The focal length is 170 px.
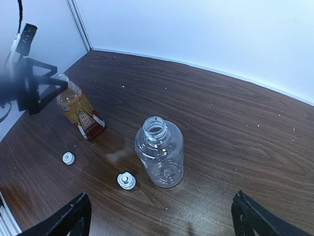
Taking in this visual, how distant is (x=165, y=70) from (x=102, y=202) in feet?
1.422

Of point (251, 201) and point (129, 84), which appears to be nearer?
point (251, 201)

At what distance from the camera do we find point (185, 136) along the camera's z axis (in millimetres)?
379

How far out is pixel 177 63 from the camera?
562 mm

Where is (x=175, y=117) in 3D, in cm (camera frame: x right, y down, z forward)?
(4.0, 0.1, 41.7)

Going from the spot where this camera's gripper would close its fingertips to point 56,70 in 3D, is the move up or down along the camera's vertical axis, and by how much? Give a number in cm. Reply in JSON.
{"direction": "up", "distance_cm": 16.0}

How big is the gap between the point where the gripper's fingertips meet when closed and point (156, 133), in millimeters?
112

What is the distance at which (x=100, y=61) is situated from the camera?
0.651 meters

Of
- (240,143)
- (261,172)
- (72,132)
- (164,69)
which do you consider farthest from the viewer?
(164,69)

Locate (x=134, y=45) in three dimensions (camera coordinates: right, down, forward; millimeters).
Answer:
(-101, -292, 631)

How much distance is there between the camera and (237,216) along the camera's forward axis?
0.082 meters

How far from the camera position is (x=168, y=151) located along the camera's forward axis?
209 millimetres

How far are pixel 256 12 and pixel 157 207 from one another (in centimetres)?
51.8

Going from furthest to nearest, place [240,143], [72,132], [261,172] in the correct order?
[72,132], [240,143], [261,172]

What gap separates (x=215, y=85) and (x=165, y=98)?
0.154 m

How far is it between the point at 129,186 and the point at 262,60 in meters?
0.491

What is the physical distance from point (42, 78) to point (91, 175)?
9.25 inches

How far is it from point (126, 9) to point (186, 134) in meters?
0.490

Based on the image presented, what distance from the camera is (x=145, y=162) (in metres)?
0.223

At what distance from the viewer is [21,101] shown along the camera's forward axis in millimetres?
212

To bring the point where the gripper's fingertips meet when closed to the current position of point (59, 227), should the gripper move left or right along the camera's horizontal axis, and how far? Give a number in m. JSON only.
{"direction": "left", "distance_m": 0.048}

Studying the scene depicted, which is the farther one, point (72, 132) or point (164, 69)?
point (164, 69)

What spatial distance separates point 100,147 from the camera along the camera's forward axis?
0.389m

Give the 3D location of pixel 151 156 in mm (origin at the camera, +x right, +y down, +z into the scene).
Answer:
(-10, 52, 212)

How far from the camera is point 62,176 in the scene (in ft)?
1.140

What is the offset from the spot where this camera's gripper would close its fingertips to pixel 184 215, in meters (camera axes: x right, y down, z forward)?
(0.045, 0.128, 0.181)
